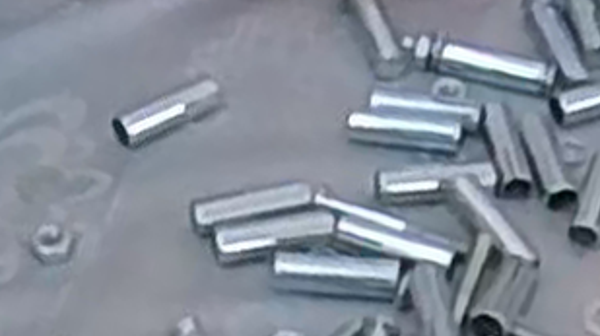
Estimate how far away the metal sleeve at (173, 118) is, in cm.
53.3
